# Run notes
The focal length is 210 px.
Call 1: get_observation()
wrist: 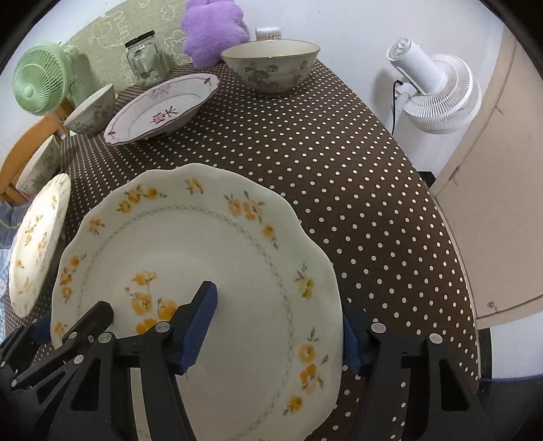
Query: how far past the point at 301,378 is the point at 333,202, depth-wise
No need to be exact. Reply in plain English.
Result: It's 7 centimetres deeper.
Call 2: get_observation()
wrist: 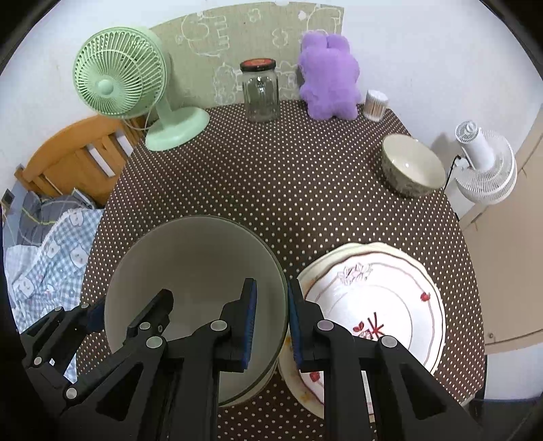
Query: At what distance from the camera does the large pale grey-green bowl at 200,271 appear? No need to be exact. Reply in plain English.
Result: I'd say 15 centimetres.
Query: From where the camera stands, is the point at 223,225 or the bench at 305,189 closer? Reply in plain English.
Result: That's the point at 223,225.
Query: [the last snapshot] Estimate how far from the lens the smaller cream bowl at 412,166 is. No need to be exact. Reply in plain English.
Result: Looks like 30 centimetres.
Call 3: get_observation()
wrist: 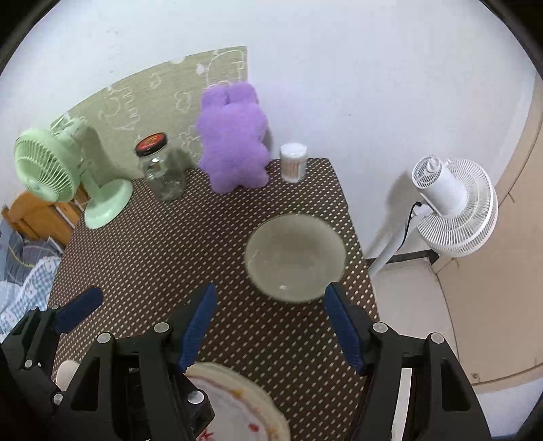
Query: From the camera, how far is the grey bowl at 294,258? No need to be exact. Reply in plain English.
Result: About 29 centimetres from the camera.
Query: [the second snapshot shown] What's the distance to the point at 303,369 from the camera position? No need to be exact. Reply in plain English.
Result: It's about 6 centimetres away.
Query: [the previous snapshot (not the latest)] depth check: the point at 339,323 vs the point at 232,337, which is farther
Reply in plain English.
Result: The point at 339,323 is more distant.
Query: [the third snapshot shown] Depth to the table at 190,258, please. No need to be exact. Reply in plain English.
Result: Its depth is about 33 centimetres.
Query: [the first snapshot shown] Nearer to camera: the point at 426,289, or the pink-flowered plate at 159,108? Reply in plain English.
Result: The point at 426,289, by the look of it.
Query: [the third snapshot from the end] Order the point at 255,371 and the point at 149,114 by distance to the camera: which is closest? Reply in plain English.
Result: Going with the point at 255,371.
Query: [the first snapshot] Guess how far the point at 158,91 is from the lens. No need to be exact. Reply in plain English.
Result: Its depth is about 25 centimetres.
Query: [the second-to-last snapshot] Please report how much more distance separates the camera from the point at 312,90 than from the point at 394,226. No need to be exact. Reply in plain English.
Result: The point at 312,90 is 8 centimetres farther back.
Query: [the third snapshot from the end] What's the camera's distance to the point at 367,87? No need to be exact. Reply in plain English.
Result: Somewhere near 52 centimetres.
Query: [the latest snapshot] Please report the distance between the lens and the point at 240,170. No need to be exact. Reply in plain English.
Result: Its depth is about 38 centimetres.
